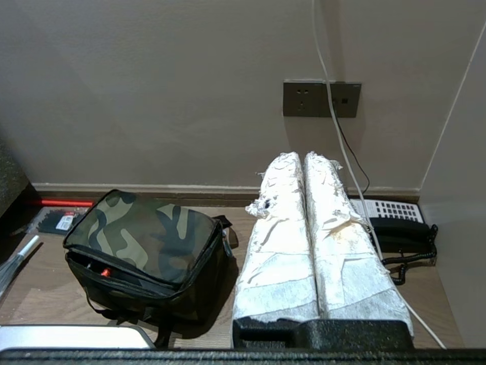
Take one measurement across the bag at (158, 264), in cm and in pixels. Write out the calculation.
Real size ~ 36.1 cm
Edge pixels: (63, 241), (222, 281)
Apparent size = sqrt((222 - 63)**2 + (281 - 241)**2) = 164 px
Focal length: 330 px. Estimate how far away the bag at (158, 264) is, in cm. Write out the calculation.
Distance = focal length * real size / apparent size = 330 * 36.1 / 164 = 72.6 cm
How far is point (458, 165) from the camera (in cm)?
74.8
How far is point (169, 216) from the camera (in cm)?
74.7
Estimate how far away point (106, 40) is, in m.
0.691
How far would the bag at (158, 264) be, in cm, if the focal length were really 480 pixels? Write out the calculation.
Distance = focal length * real size / apparent size = 480 * 36.1 / 164 = 105.7 cm
